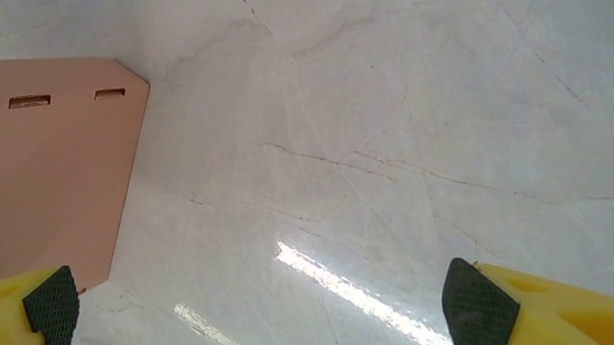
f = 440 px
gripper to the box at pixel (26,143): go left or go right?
left
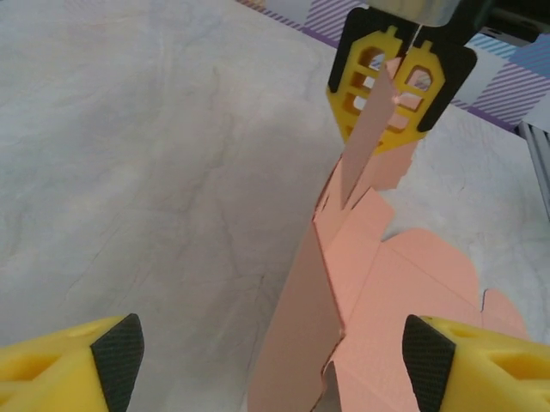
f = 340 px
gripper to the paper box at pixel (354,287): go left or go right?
right
